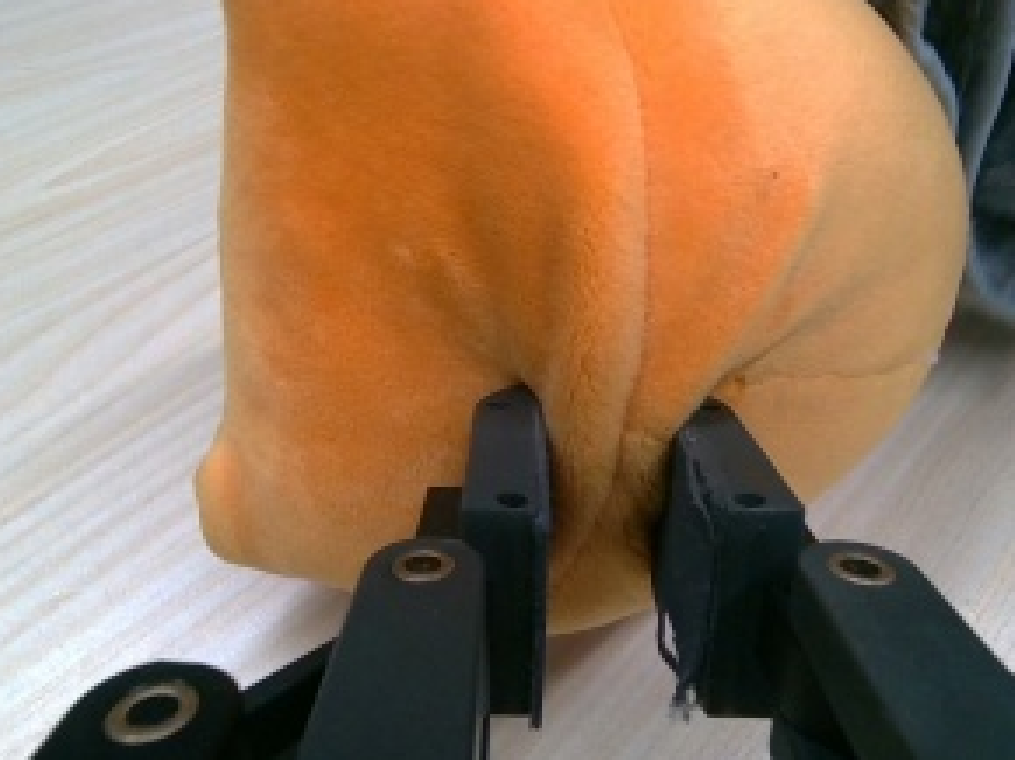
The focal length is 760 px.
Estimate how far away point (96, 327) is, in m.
0.201
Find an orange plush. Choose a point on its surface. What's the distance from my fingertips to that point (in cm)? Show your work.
Where the fingertips would meet: at (597, 464), depth ≈ 11.4 cm
Orange plush: at (596, 197), depth ≈ 8.4 cm
Ahead = object depth - fingertip depth = 8.4 - 11.4 = -3.0 cm
Right of the fingertips ≈ -0.3 cm
Down from the fingertips ≈ -3.1 cm
Straight-line distance = sqrt(ahead^2 + right^2 + down^2) = sqrt((-3.0)^2 + (-0.3)^2 + (-3.1)^2) = 4.3 cm
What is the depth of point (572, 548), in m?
0.100
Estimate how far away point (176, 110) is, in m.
0.266
